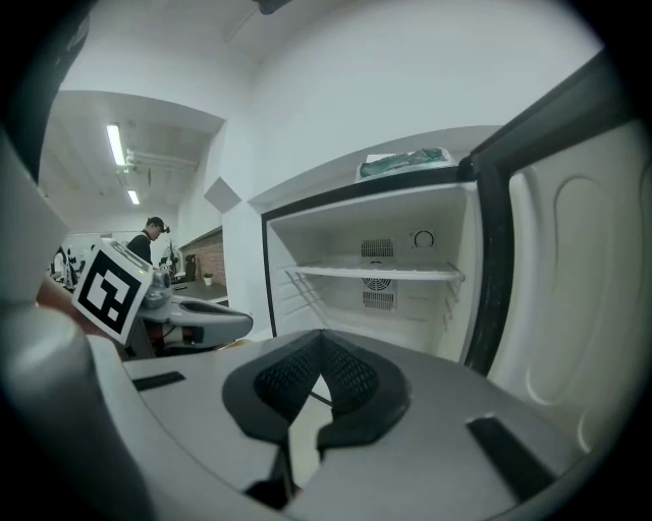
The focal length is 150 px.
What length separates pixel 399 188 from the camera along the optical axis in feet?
0.591

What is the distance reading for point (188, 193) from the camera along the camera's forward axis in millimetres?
2449

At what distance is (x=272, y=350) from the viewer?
2.77 inches

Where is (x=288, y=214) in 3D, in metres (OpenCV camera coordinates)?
(-0.074, -0.088, 0.301)

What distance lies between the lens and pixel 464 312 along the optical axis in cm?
15.7

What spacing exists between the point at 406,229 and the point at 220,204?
4.073 feet

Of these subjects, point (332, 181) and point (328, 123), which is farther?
point (332, 181)

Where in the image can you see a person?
(153, 236)

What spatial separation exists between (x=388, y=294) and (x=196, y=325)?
0.417 m

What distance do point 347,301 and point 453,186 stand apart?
41.4 cm

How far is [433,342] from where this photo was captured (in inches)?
12.94

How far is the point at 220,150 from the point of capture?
0.769 metres

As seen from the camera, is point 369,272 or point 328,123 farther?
point 328,123

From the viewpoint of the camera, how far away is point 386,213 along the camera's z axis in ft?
0.868

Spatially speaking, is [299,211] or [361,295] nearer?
[299,211]

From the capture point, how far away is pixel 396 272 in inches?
9.70

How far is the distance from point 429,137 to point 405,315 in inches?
21.11

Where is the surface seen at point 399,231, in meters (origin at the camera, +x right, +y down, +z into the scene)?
(0.191, -0.067, 0.370)
